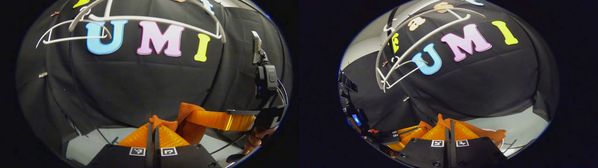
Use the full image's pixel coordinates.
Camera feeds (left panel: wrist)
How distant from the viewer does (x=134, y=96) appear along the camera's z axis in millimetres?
754

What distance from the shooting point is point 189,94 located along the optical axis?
0.89 metres

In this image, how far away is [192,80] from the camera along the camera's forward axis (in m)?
0.82

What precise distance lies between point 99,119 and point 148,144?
99.2cm

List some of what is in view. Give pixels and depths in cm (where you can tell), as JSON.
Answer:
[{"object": "big white hanger", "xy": [147, 18]}, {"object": "orange garment", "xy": [191, 125], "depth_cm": 17.1}, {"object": "black rail", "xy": [242, 0]}]

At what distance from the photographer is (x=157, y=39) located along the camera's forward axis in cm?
60.5

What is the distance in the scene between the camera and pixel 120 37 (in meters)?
0.55

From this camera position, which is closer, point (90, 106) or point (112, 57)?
point (112, 57)

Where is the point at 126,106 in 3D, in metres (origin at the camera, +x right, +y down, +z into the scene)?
(-0.210, 0.231, 0.790)

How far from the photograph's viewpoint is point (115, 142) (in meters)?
0.65

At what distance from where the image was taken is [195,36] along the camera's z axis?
63.2cm

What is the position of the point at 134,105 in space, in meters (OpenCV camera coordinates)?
(-0.130, 0.213, 0.795)

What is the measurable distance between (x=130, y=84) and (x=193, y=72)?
57.2 centimetres

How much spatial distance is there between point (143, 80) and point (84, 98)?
601 millimetres

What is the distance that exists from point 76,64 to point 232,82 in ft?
5.31

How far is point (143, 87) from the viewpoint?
734mm

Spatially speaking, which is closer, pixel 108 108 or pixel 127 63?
pixel 127 63

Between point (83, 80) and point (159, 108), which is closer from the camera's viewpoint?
point (83, 80)
